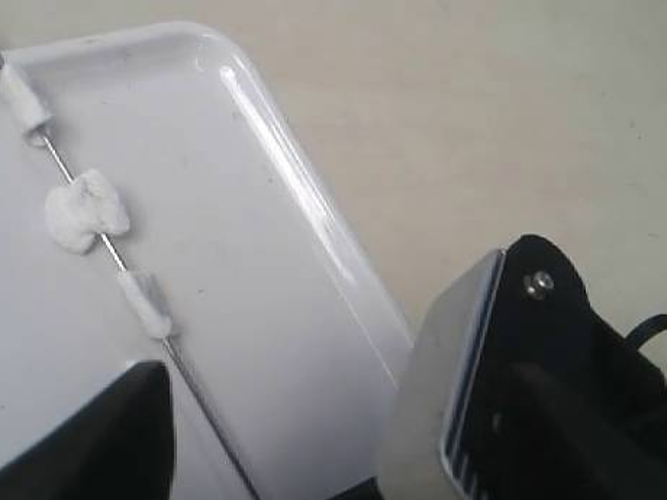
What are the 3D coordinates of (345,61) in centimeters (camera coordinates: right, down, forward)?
(0.7, -10.6, 39.6)

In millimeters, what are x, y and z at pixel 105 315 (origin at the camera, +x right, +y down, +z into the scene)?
(-81, 23, 255)

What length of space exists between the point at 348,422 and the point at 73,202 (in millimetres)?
143

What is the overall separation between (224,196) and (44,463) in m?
0.229

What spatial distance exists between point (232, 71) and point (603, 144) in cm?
33.5

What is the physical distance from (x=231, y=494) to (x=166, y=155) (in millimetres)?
136

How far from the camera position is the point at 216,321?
0.283 m

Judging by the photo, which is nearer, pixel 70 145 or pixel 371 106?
pixel 70 145

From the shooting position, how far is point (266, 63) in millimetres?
356

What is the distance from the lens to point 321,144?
1.180 ft

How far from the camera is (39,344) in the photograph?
23.8 cm

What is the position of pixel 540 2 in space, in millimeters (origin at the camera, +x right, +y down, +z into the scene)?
(167, -201, 575)

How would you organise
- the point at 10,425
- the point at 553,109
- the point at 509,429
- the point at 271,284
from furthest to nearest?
the point at 553,109
the point at 271,284
the point at 10,425
the point at 509,429

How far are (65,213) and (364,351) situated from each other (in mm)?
143

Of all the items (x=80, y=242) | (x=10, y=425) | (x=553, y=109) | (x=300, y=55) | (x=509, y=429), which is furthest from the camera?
(x=553, y=109)

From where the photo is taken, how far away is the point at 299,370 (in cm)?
29.9

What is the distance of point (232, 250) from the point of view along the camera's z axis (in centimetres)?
30.1

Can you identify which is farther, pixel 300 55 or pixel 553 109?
pixel 553 109

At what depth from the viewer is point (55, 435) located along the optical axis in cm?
9.2

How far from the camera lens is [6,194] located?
0.249 metres

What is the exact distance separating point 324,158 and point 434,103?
11.0 centimetres

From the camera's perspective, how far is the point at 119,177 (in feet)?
0.917

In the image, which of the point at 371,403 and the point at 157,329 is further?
the point at 371,403
